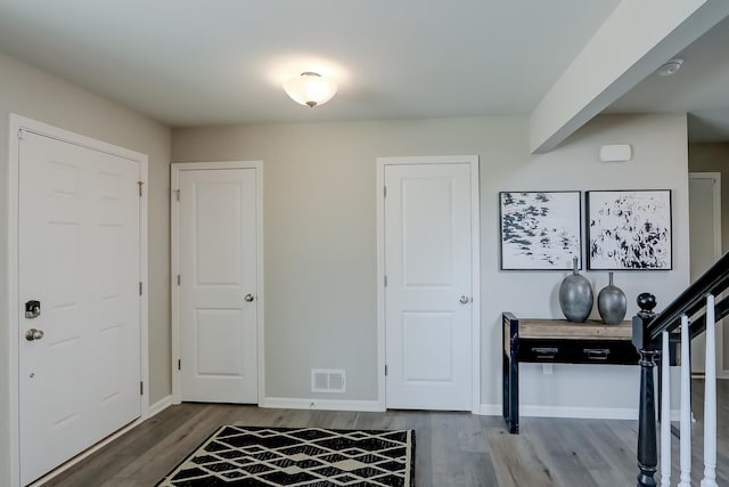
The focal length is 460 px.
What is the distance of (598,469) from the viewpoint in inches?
108

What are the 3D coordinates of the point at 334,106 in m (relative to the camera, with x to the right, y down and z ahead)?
(-0.22, -1.02, 3.39)

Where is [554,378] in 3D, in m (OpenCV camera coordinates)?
(1.50, 1.06, 3.60)

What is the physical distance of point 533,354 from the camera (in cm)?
323

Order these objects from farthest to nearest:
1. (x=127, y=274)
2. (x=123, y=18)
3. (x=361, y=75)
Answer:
1. (x=127, y=274)
2. (x=361, y=75)
3. (x=123, y=18)

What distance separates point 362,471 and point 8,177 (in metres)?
2.55

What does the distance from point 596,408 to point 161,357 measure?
11.6 feet

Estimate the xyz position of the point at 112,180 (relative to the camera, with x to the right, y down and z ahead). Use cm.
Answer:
(-178, -44, 322)

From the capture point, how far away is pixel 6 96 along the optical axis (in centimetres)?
243

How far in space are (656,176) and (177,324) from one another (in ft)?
13.4

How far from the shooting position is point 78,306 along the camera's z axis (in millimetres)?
2932

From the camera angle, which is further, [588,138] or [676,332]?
[588,138]

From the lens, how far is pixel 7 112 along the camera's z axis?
2.43m

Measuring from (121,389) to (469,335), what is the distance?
8.78 ft

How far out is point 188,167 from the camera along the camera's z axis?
3924 mm

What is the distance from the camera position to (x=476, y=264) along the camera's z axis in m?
3.67

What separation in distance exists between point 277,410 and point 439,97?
2.77 meters

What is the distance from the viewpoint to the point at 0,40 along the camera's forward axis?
88.7 inches

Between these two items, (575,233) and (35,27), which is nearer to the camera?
(35,27)

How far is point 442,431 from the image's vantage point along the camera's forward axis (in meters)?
3.32

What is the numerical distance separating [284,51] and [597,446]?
316cm

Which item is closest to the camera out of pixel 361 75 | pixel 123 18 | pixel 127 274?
pixel 123 18
